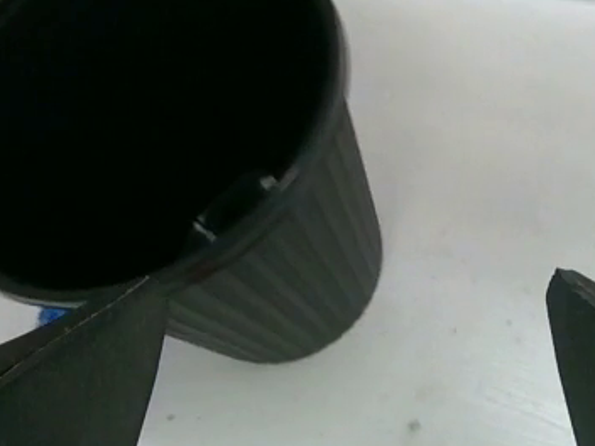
(1) distance the surface at <594, 299> and the surface at <563, 156>
Solution: Approximately 48 cm.
(2) distance the surface at <482, 88> and the surface at <237, 196>
Solution: Approximately 24 cm.
(3) distance the surface at <12, 56> and the surface at <239, 257>
Solution: Approximately 22 cm.
(4) Depth of the surface at <239, 257> from the viewer?
Solution: Approximately 31 cm.
(5) Depth to the surface at <237, 196>, please.
Solution: Approximately 58 cm.
(6) depth of the surface at <12, 56>
Solution: Approximately 42 cm.
(7) I want to know how far the surface at <442, 7> is from the camera.
Solution: Approximately 65 cm.
